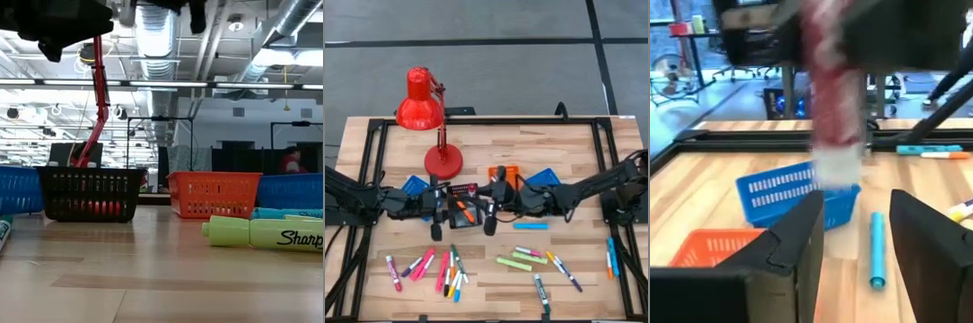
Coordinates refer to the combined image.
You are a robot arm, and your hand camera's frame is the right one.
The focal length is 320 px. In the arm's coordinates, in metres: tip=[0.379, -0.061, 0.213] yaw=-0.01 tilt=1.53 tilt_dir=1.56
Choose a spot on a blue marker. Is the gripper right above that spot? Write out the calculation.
Blue marker: pixel (876, 250)
Going straight down, the gripper lands at: (859, 205)
Error right in the image ≈ 0.028 m
Error up in the image ≈ 0.210 m, ignoring height (the point only appears below the landing spot because of the viewpoint)
Image right, in the arm's axes = (cos(yaw), sin(yaw)) = (cos(-0.01), sin(-0.01)) = (1.000, -0.010)
Image up, in the arm's axes = (-sin(yaw), cos(yaw)) = (0.010, 1.000)
Move = error right * image right + error up * image up = 0.028 * (1.000, -0.010) + 0.210 * (0.010, 1.000) = (0.030, 0.210) m
Goal = tip + move = (0.379, -0.061) + (0.030, 0.210) = (0.409, 0.149) m
Distance to move = sqrt(0.030^2 + 0.210^2) = 0.212 m
Lined up (within 0.02 m)? 0.212 >= 0.02, so no
